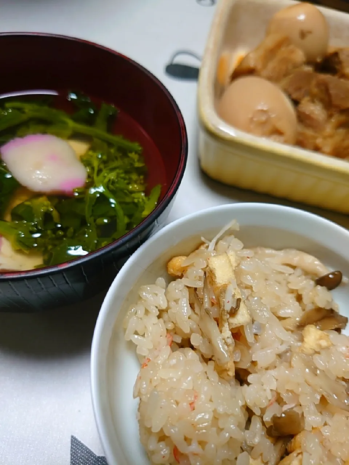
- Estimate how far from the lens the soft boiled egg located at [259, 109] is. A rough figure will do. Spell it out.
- thirty-eight centimetres
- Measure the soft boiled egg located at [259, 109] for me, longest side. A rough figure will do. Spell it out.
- five centimetres
